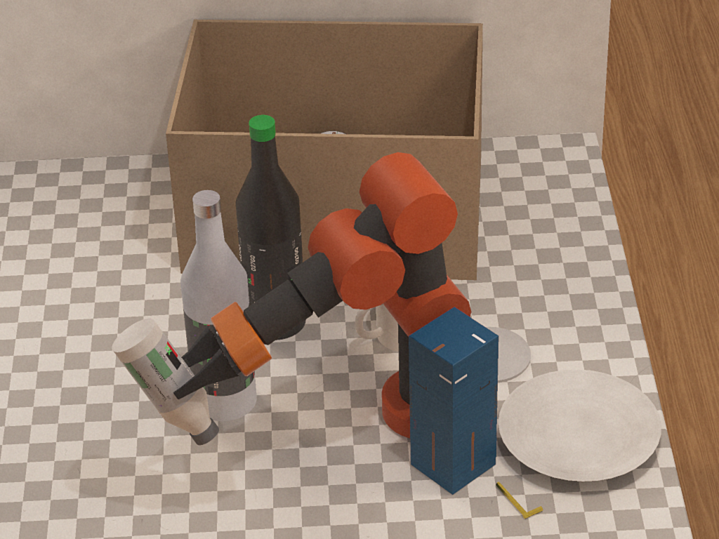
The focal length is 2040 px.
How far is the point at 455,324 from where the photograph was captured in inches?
87.53

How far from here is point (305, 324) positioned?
2533mm

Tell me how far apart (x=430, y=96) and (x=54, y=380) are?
64.5 cm

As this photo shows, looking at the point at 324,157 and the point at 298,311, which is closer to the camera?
the point at 298,311

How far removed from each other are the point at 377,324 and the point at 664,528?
45.6 centimetres

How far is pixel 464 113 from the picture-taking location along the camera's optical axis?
2738mm

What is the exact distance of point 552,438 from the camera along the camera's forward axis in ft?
7.732

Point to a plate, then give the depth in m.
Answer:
(579, 425), 2.373 m

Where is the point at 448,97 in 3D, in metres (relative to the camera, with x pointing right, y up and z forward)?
(0.119, 0.231, 2.724)

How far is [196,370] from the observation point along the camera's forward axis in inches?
93.10

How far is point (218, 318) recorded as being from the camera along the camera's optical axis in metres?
2.230

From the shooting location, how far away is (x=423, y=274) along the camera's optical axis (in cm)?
222.8

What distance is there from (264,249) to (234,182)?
0.136m

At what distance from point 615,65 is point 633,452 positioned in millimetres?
1935

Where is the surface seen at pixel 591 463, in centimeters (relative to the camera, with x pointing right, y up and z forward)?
(26.5, -22.2, 232.4)

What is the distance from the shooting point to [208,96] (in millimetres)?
2749

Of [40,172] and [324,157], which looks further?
[40,172]

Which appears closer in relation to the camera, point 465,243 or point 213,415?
point 213,415
